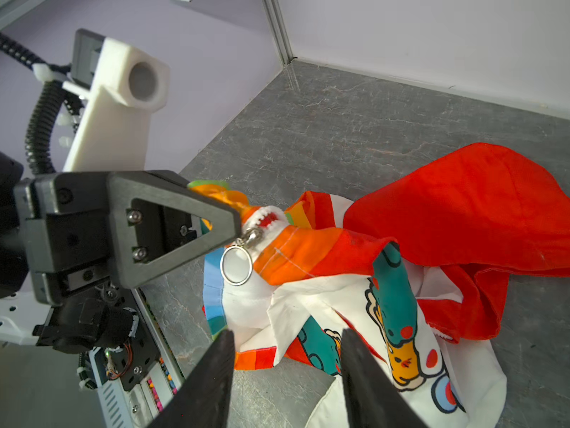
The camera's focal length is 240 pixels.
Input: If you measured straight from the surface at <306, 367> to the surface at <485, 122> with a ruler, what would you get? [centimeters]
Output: 50.5
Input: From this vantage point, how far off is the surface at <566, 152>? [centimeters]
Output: 36.7
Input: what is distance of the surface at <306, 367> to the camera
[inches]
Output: 13.7
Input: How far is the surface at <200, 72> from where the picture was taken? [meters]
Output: 0.644
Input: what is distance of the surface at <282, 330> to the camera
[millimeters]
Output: 257
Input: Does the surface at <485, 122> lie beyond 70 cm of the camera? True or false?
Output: false
